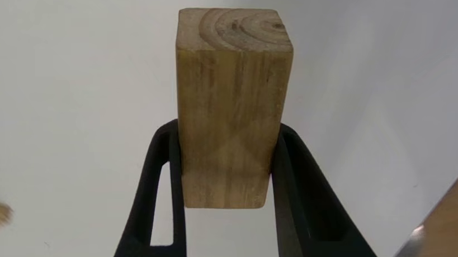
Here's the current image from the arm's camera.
- the arched block at (232, 104) depth: 0.096 m
- the arched block at (232, 104)_width: 0.028 m
- the arched block at (232, 104) len: 0.063 m
